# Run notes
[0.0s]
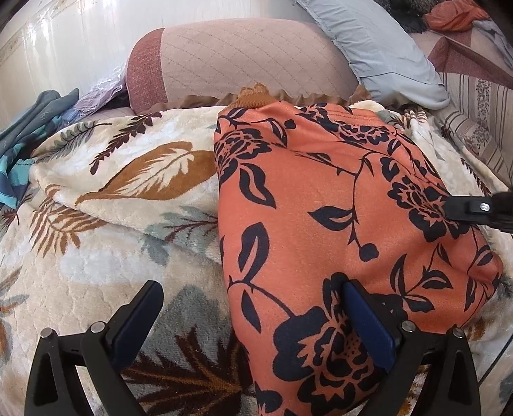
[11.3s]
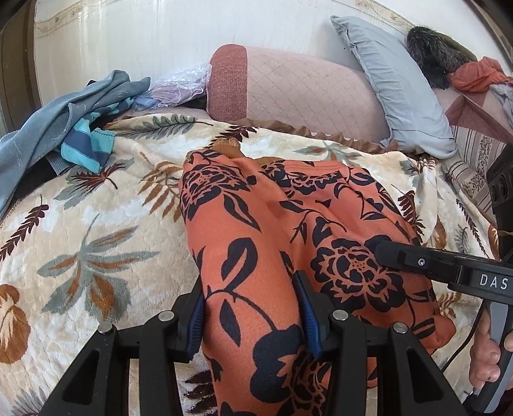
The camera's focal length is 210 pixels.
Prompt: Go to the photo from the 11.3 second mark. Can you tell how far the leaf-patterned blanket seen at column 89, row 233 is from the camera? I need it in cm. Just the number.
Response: 20.9

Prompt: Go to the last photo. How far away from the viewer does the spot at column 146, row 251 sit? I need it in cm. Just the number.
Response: 21.0

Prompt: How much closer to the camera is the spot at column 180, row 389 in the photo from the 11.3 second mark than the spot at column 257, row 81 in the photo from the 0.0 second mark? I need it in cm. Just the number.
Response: 30.4

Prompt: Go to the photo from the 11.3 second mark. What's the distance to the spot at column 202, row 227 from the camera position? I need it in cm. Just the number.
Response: 11.5

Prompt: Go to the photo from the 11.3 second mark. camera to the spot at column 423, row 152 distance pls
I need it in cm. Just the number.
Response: 47.7

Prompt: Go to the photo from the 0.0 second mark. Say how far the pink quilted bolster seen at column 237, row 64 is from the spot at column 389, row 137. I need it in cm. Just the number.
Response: 36.1

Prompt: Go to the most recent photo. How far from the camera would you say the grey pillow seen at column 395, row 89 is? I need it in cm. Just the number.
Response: 44.9

